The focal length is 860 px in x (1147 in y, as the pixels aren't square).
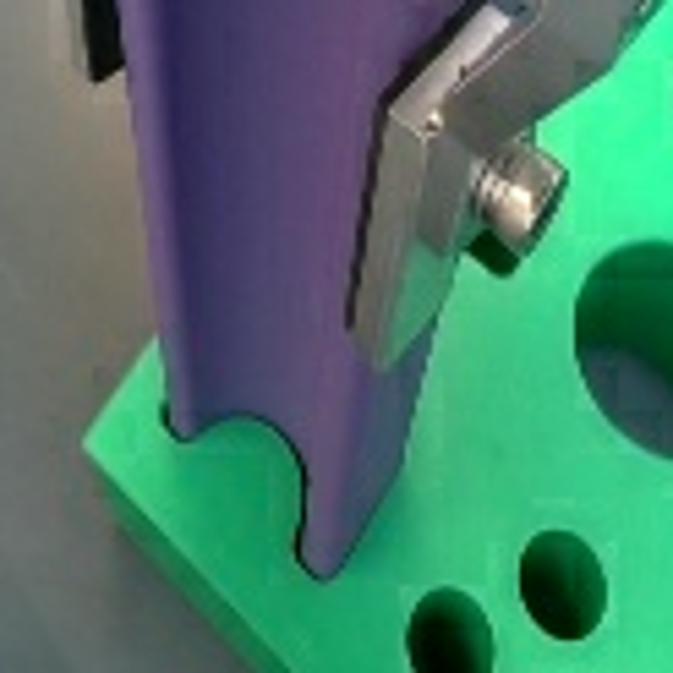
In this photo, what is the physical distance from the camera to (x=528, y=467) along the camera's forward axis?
0.241 m

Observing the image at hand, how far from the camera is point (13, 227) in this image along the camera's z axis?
320 millimetres

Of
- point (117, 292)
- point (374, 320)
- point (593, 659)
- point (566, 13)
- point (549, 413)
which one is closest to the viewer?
point (566, 13)

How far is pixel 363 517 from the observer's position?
0.225 meters

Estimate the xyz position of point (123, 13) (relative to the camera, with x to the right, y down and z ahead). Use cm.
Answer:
(-3.9, -4.4, 15.1)

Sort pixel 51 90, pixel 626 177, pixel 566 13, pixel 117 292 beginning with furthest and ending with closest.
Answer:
pixel 51 90 → pixel 117 292 → pixel 626 177 → pixel 566 13

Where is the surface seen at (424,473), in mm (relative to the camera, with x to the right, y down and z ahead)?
(23, 28, 239)

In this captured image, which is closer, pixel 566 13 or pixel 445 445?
pixel 566 13

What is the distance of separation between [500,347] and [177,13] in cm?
13.5

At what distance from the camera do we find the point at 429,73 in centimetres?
11.7

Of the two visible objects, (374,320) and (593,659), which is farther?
(593,659)

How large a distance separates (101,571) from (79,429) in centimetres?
4.0

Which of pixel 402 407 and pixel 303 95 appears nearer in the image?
pixel 303 95

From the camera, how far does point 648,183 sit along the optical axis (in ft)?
0.900

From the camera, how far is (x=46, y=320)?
0.306 metres

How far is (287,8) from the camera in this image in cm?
14.3

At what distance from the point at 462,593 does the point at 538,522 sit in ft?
0.083

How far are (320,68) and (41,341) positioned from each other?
0.193 m

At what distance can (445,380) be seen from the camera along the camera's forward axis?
24.9cm

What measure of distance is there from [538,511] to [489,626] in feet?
0.089

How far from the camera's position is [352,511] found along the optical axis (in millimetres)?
217

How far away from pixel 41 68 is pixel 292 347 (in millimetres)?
201

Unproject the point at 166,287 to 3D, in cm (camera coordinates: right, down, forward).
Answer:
(-4.1, -0.9, 20.2)
